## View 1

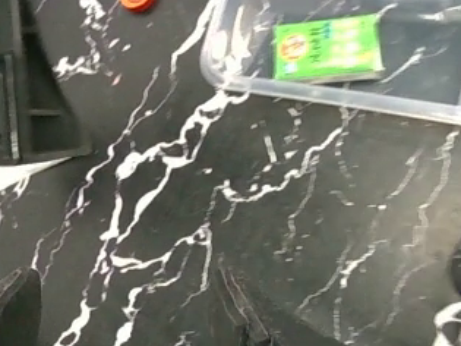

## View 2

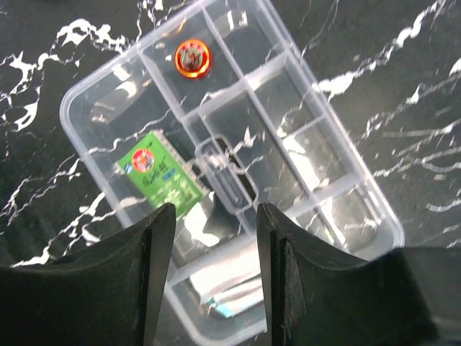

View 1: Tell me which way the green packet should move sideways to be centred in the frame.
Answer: left
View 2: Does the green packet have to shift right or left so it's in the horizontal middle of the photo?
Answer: right
